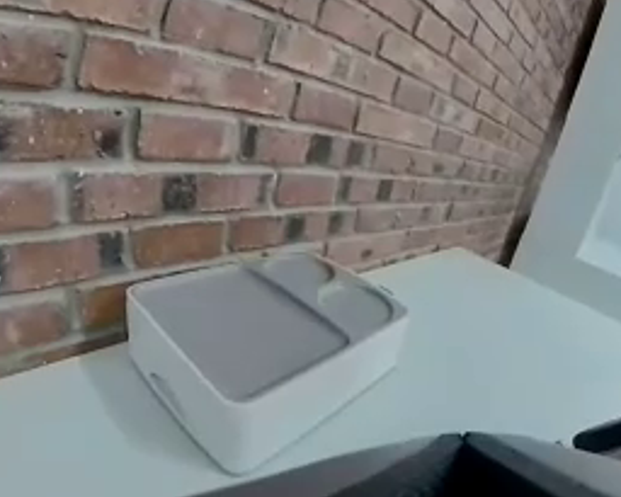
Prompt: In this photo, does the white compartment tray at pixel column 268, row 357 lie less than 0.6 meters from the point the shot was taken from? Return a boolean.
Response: true

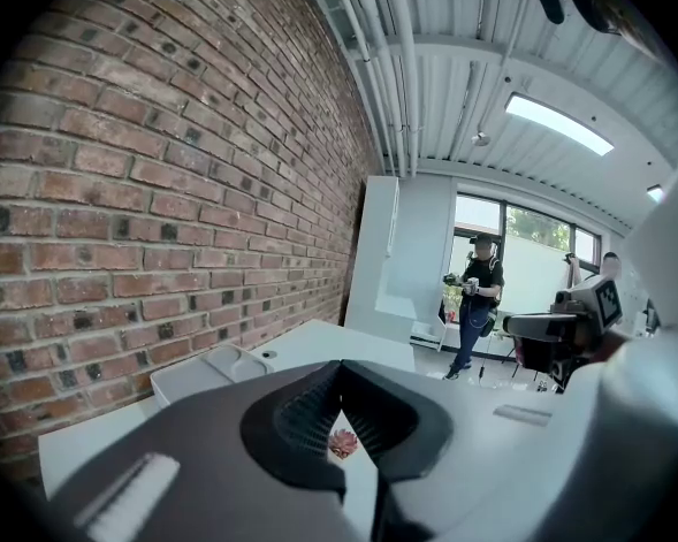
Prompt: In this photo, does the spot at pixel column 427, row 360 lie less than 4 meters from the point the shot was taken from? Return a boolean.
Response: true

